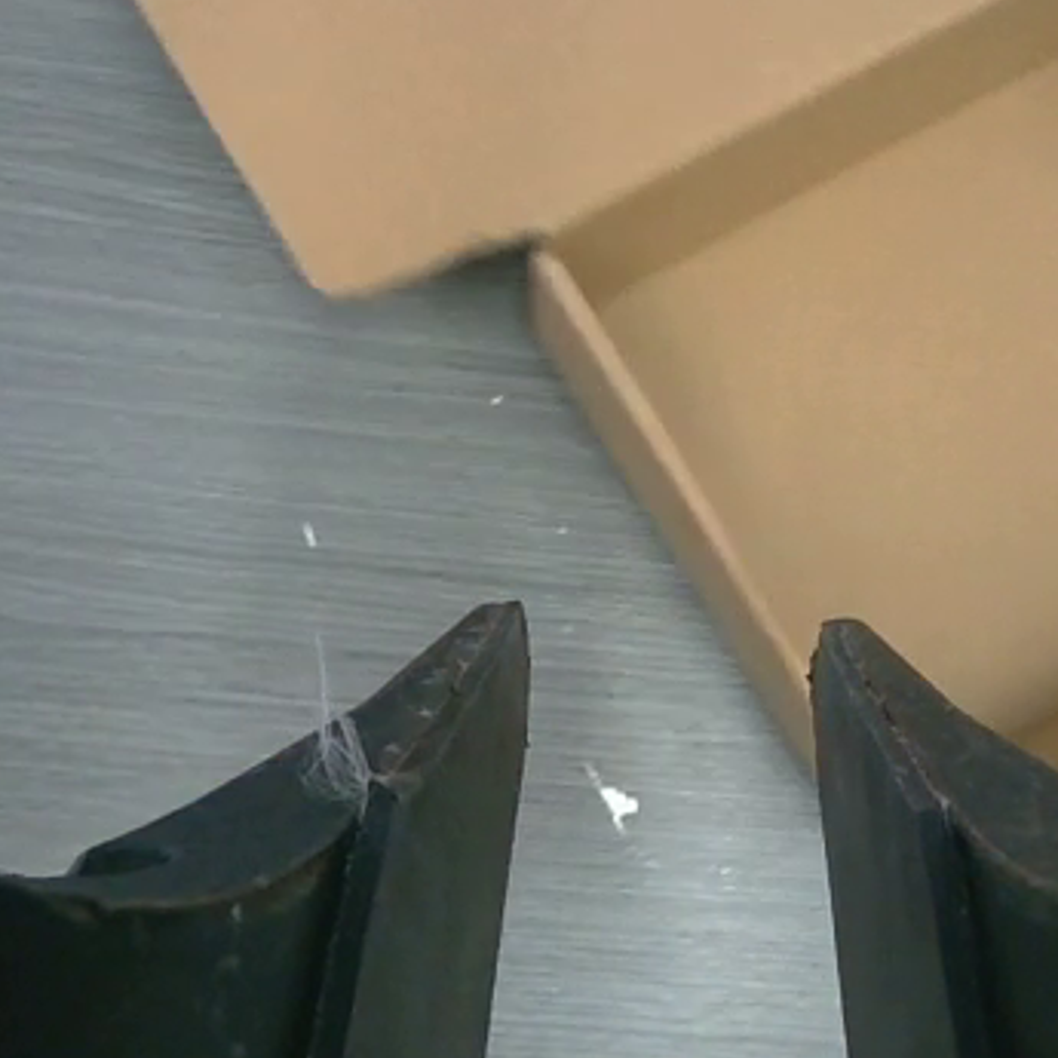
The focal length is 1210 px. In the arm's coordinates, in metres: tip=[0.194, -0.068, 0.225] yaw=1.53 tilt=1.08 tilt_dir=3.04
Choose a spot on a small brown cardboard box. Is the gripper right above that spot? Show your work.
Small brown cardboard box: at (952, 124)
Where the gripper would land: (587, 688)
Gap right in the picture ≈ 0.116 m
Gap up in the picture ≈ 0.188 m
Picture right, in the arm's axes = (cos(yaw), sin(yaw)) = (cos(1.53), sin(1.53)) = (0.041, 0.999)
Picture up, in the arm's axes = (-sin(yaw), cos(yaw)) = (-0.999, 0.041)
Move = gap right · picture right + gap up · picture up = 0.116 · (0.041, 0.999) + 0.188 · (-0.999, 0.041) = (-0.183, 0.124) m
Target = tip + move = (0.194, -0.068) + (-0.183, 0.124) = (0.011, 0.056) m
Distance to move = √((-0.183)² + 0.124²) = 0.221 m
Lined up (within 0.02 m)? 0.221 ≥ 0.02, so no
